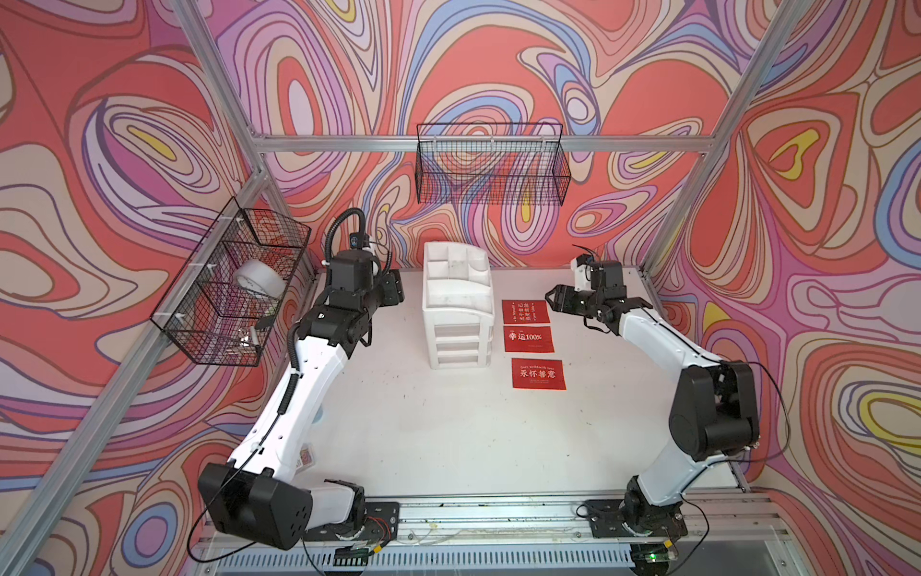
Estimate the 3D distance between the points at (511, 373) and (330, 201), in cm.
74.1
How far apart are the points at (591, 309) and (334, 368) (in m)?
0.54
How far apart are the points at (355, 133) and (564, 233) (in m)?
0.70
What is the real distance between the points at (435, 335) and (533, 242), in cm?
53.9
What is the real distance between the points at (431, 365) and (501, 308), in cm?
30.0
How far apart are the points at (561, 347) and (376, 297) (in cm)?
60.4
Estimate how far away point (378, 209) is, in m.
1.09
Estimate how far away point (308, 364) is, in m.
0.48
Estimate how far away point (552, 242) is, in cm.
119.1
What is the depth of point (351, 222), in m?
1.12
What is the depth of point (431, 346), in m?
0.89
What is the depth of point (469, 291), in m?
0.88
